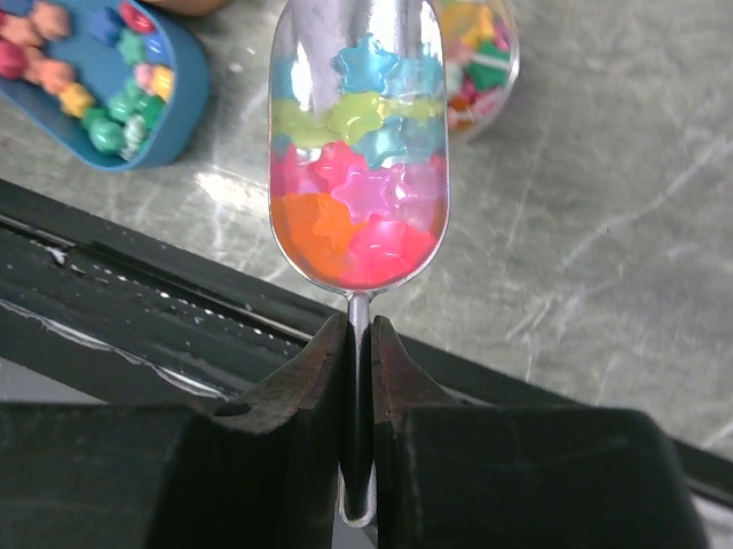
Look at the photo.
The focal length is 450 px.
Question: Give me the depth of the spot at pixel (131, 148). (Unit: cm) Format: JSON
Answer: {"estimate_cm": 30.0}

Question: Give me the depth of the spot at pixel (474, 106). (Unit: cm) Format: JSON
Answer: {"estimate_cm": 23.2}

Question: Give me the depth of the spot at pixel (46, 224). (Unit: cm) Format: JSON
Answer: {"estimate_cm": 36.4}

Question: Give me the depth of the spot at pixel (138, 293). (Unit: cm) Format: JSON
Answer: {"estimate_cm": 35.1}

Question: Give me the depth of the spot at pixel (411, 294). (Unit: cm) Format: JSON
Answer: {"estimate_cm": 30.3}

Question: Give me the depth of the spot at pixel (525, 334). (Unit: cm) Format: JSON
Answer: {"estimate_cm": 29.3}

